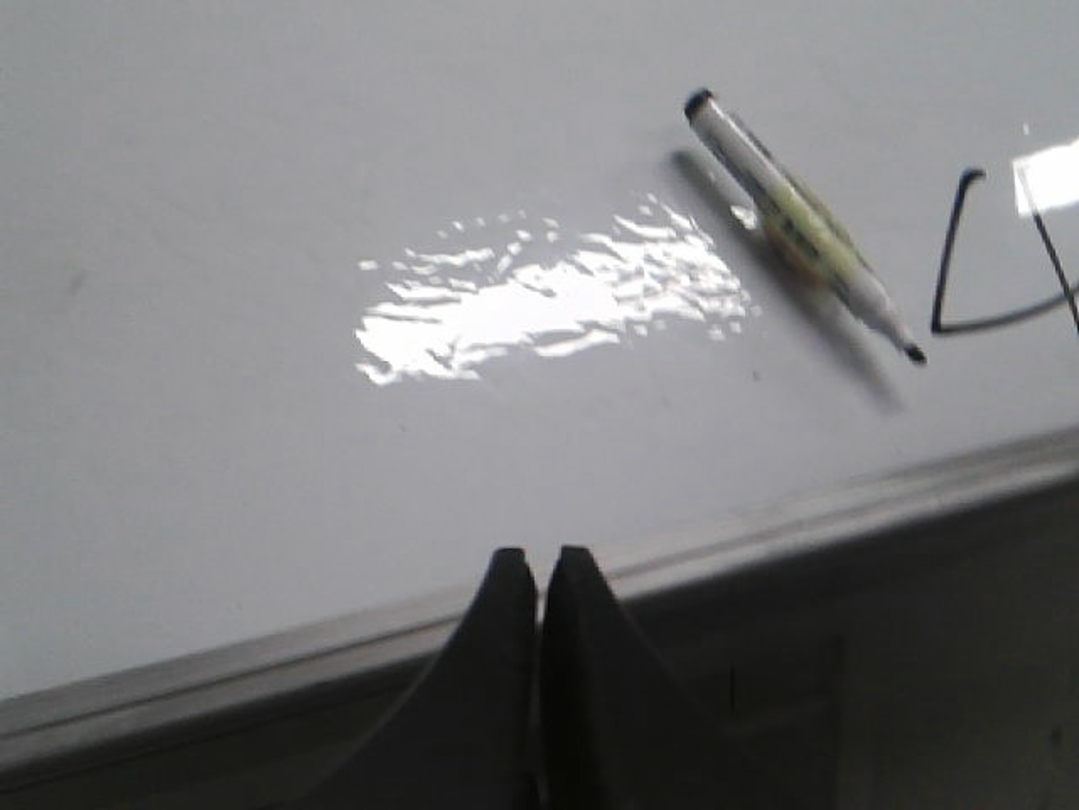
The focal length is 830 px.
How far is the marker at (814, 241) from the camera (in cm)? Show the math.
Physical size ≈ 12.2 cm
Opposite edges: (684, 111), (914, 341)
Apparent size = √((914 − 684)² + (341 − 111)²) = 325 px
Distance from the camera = focal length × physical size / apparent size = 830 × 12.2 / 325 = 31.2 cm
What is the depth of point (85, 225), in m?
0.297
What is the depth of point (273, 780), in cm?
26.4
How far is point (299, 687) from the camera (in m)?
0.239
